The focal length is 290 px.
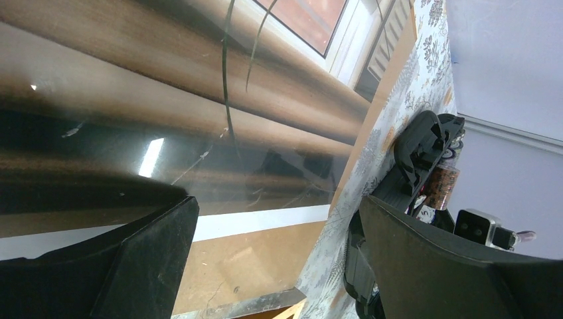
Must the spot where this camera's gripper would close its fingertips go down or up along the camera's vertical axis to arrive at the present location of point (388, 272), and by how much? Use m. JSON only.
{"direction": "down", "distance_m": 0.024}

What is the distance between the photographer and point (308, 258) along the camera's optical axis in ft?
1.073

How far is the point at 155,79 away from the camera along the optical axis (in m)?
0.110

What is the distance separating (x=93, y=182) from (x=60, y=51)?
0.047 metres

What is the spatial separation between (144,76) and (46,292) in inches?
3.06

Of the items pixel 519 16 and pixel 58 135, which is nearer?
pixel 58 135

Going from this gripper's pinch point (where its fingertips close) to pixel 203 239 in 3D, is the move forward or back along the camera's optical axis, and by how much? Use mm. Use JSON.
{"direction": "forward", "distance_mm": 19}

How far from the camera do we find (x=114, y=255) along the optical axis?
76mm

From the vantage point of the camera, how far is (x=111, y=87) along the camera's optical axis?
99 millimetres

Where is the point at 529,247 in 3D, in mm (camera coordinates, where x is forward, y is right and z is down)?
(723, 631, 217)

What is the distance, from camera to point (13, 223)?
93 millimetres

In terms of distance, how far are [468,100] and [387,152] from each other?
1.367 feet

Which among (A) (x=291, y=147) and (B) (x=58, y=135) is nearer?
(B) (x=58, y=135)

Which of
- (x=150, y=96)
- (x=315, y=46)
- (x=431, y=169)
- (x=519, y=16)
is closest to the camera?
(x=150, y=96)

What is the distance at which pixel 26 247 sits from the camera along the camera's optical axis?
0.324 ft

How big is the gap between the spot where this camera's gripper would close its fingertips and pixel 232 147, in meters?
0.038

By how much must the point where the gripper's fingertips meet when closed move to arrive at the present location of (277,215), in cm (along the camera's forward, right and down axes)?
(7.5, -0.2, 2.3)

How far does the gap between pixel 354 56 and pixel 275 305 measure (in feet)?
0.780

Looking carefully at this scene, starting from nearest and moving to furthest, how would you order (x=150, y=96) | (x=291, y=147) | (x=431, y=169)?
(x=150, y=96) → (x=291, y=147) → (x=431, y=169)

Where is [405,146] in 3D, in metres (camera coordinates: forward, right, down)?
(0.397, 0.171, -0.023)

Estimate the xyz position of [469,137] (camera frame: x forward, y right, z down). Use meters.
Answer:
(0.814, 0.536, -0.073)

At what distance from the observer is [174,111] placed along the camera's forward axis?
122 millimetres

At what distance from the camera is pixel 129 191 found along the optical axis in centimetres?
12.0

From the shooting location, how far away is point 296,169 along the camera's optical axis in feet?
0.717

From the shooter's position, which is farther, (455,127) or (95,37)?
(455,127)

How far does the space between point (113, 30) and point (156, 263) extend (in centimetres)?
8.1

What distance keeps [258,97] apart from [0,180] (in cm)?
11.0
